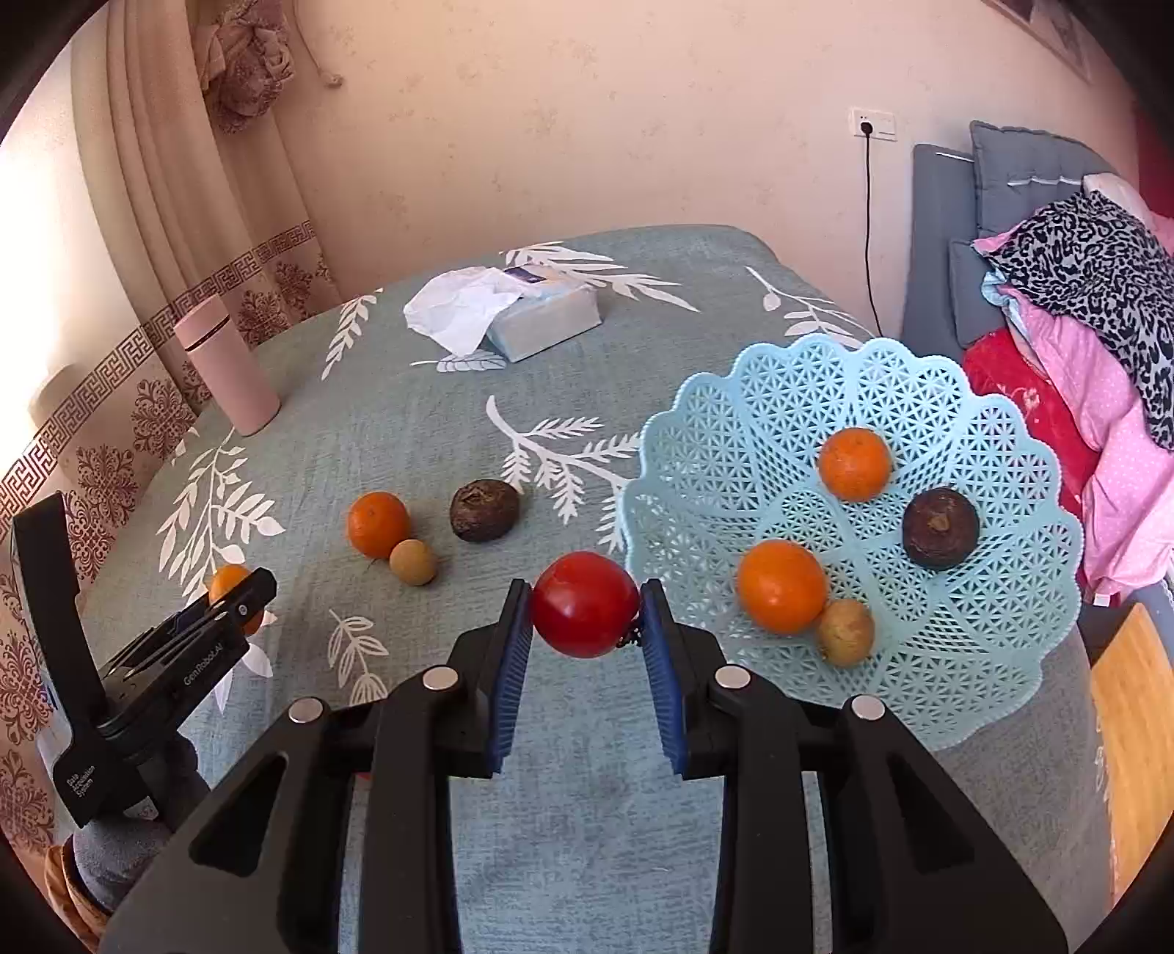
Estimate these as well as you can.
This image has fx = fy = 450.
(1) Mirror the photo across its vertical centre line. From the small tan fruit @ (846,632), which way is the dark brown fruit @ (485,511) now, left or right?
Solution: right
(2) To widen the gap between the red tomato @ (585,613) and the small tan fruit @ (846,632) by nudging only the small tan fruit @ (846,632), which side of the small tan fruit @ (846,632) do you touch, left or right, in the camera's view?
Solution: left
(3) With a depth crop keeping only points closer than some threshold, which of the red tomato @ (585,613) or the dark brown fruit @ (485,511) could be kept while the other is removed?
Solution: the red tomato
